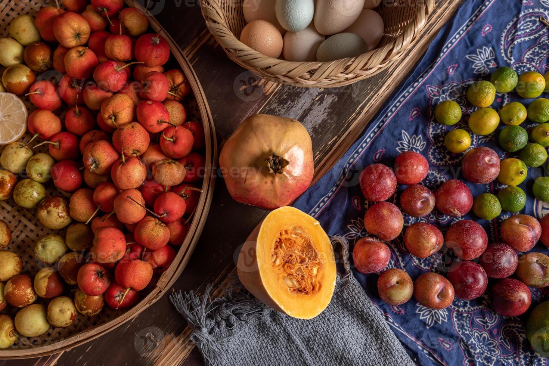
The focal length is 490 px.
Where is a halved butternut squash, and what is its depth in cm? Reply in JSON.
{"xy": [289, 263], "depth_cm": 49.1}
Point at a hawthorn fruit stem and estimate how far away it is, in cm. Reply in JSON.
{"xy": [144, 207], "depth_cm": 46.8}
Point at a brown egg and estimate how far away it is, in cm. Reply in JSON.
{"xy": [263, 38], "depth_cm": 47.7}
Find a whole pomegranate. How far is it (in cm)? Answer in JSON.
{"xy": [267, 161], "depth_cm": 44.8}
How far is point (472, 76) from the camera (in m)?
0.556
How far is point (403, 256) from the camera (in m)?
0.534
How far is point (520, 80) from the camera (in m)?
0.550
